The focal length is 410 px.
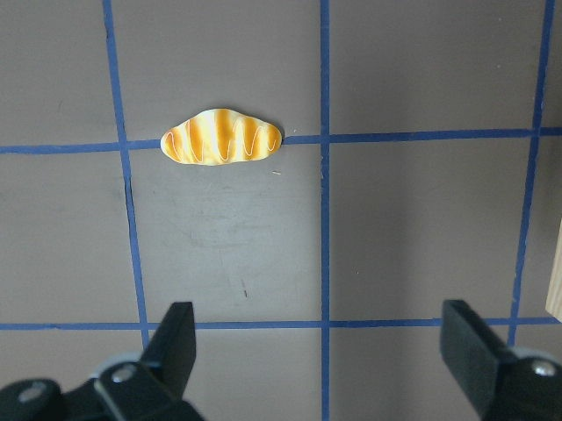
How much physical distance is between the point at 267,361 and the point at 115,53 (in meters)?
0.424

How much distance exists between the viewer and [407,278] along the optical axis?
0.514 m

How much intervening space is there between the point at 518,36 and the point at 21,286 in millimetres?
670

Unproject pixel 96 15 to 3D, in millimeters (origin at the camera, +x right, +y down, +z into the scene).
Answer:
(-212, -215, 452)

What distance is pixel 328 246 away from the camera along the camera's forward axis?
507 mm

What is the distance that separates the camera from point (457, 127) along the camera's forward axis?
1.532 ft

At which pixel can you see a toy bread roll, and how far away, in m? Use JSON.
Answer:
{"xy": [221, 138], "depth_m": 0.451}

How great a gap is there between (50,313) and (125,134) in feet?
0.869

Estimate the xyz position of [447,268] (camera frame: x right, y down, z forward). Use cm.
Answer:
(19.7, 7.4, 50.9)

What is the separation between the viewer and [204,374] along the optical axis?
557mm

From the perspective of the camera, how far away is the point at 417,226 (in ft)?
1.631

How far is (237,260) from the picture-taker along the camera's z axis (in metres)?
0.517

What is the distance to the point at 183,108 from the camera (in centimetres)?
47.3

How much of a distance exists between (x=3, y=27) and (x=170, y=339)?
0.508 meters

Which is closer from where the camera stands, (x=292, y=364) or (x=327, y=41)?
(x=327, y=41)

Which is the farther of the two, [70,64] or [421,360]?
[421,360]

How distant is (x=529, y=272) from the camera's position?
0.506 meters

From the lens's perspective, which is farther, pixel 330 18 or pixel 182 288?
pixel 182 288
